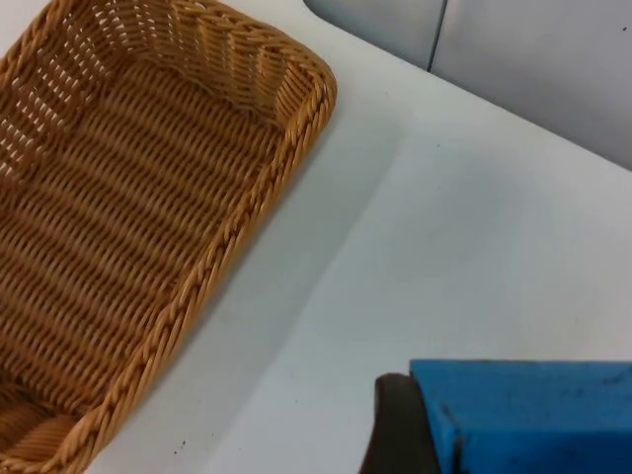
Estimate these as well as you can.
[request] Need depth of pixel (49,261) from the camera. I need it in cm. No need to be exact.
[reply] 39 centimeters
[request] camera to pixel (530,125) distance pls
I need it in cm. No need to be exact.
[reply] 42 centimeters
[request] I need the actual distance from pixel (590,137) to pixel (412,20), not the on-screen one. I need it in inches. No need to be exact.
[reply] 6 inches
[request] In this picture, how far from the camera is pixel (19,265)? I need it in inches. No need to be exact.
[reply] 15 inches
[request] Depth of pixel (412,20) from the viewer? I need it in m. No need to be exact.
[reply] 0.45 meters
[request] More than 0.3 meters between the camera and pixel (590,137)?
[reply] yes
